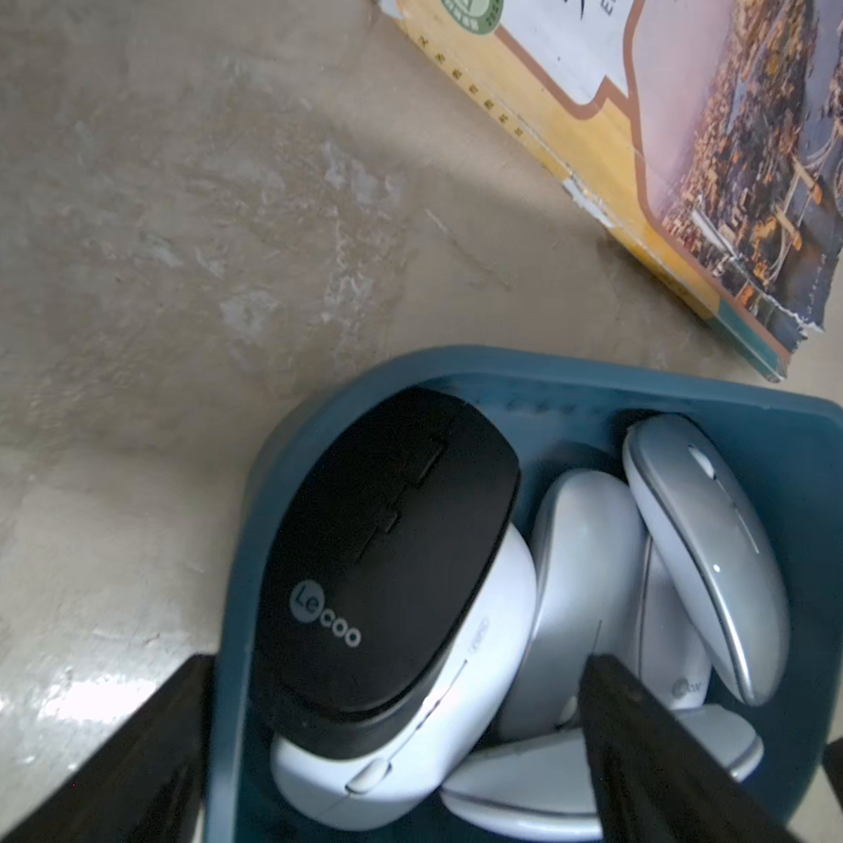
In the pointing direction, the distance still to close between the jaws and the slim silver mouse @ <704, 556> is 5.8 cm.
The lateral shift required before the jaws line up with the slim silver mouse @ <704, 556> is 10.0 cm to the right.
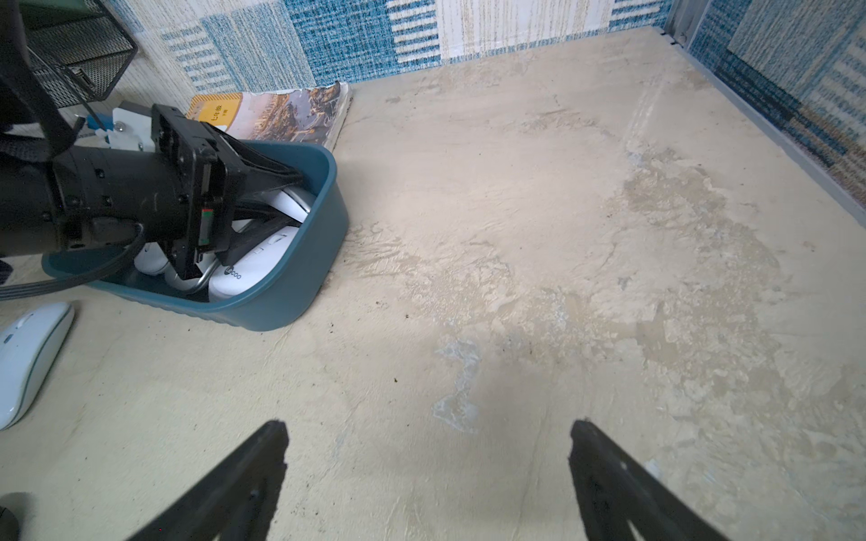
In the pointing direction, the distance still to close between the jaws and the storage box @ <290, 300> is 14.2 cm.
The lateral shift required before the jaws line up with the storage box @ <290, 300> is 11.1 cm to the left.
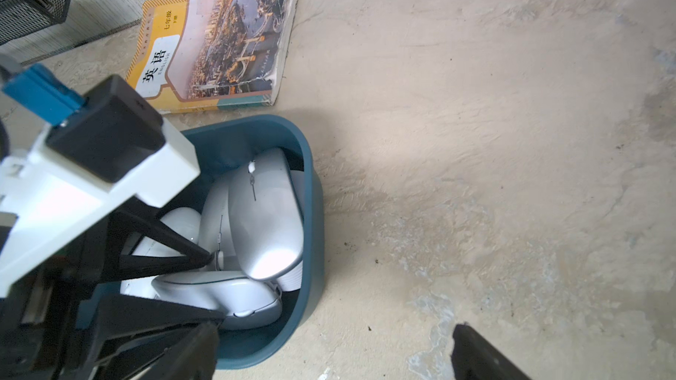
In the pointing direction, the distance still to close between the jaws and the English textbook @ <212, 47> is 31.7 cm.
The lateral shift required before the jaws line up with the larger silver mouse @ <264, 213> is 5.3 cm to the left.
